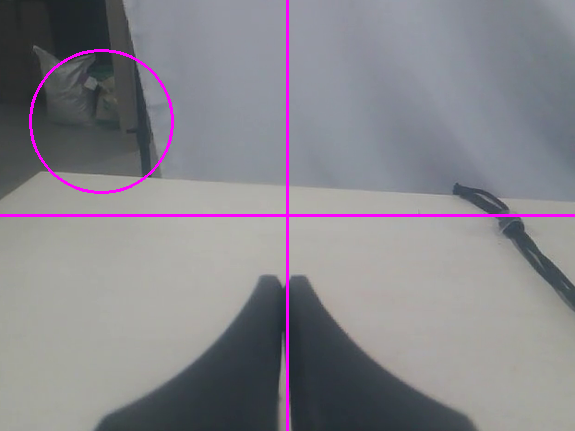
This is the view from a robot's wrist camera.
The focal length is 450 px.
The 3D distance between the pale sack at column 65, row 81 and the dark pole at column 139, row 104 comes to 2.49 meters.
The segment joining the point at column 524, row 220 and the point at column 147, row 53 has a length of 0.63 meters.
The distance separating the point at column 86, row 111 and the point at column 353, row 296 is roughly 2.94 meters.
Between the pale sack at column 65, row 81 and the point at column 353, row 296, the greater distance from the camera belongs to the pale sack at column 65, row 81.
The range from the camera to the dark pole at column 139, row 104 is 0.77 meters.
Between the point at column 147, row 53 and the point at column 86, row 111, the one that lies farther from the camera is the point at column 86, row 111.
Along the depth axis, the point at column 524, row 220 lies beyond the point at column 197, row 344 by 0.23 meters.
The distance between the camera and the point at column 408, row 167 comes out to 0.81 meters.
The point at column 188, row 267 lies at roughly 0.53 meters from the camera.
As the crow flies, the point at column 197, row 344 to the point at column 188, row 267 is 0.13 meters.
